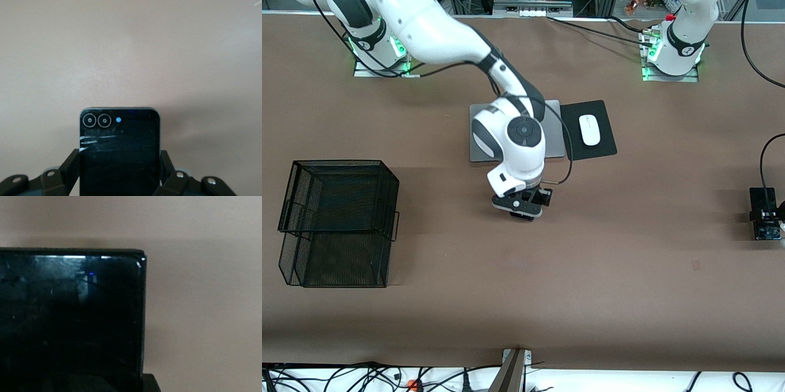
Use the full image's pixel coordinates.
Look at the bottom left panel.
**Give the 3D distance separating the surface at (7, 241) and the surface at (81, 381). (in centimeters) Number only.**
9.1

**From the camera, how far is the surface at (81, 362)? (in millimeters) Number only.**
131

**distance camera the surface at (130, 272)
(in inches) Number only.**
4.9

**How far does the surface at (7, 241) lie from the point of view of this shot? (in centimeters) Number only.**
17.4

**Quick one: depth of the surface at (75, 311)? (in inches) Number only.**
5.0

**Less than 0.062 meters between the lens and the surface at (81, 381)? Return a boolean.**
False

